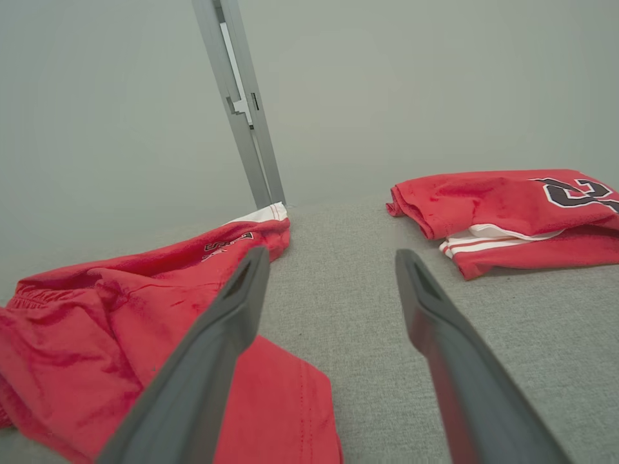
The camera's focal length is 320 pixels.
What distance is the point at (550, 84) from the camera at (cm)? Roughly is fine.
Somewhere near 62 centimetres.
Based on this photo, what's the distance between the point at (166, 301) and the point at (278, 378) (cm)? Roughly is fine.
~11 centimetres
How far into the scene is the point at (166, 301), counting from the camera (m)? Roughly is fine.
That's 0.25 metres.
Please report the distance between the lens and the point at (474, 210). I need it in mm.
About 315 millimetres from the camera.
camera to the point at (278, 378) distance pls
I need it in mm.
Roughly 189 millimetres.
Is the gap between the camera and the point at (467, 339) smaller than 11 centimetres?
Yes
